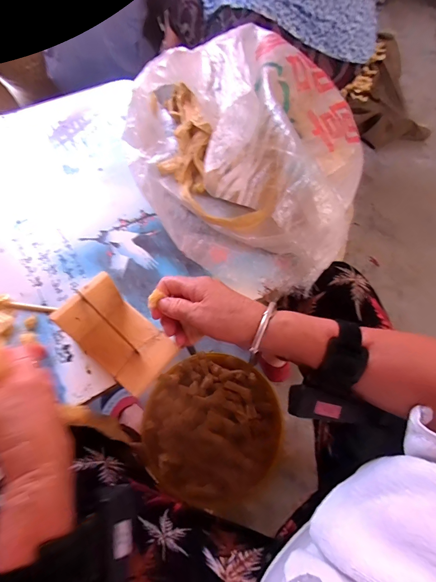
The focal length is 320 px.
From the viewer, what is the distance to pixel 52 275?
429 millimetres

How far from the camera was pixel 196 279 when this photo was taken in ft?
1.109

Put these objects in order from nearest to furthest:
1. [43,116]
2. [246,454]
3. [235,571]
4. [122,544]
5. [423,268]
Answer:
1. [122,544]
2. [235,571]
3. [246,454]
4. [43,116]
5. [423,268]

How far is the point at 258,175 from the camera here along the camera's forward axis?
396mm

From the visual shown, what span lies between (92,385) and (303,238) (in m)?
0.302

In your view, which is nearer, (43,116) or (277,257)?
(277,257)

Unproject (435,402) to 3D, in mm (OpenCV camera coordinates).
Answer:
(189, 96, 275)

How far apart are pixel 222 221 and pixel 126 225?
144mm

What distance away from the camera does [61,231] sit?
0.466 metres

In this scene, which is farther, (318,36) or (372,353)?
(318,36)

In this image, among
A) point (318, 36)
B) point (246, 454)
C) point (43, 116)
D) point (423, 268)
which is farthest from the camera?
point (423, 268)

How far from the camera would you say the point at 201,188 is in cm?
48.4

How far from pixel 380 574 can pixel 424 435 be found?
104mm

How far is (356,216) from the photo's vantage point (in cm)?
109.8

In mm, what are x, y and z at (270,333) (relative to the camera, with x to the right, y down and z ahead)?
(51, 41, 305)

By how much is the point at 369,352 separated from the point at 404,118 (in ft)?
4.425

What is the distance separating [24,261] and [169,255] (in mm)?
200

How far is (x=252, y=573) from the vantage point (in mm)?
352

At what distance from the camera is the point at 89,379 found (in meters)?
0.361

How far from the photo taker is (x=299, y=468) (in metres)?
0.734

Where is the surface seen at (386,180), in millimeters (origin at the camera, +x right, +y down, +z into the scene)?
(638, -418, 1196)

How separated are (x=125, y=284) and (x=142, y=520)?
27.3 centimetres

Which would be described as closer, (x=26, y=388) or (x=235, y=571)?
(x=26, y=388)
